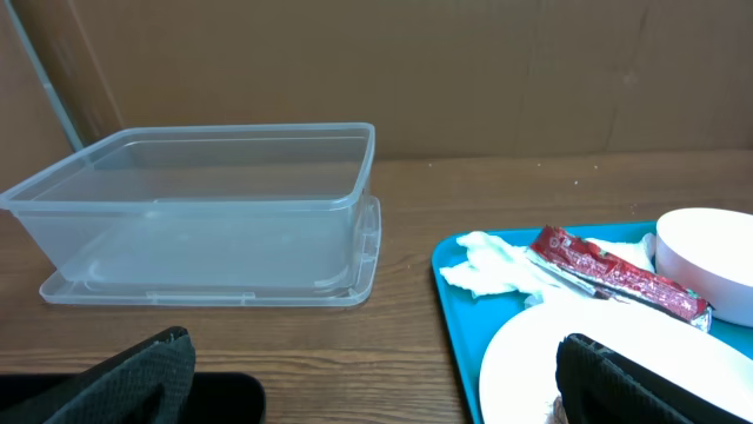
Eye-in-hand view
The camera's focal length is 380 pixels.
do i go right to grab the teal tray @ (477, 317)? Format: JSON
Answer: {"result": true}
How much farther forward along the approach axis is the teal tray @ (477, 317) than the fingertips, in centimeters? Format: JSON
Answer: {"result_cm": 17.4}
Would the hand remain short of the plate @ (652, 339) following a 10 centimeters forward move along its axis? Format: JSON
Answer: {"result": true}
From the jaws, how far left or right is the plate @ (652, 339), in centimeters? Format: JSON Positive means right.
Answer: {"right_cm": 19.5}
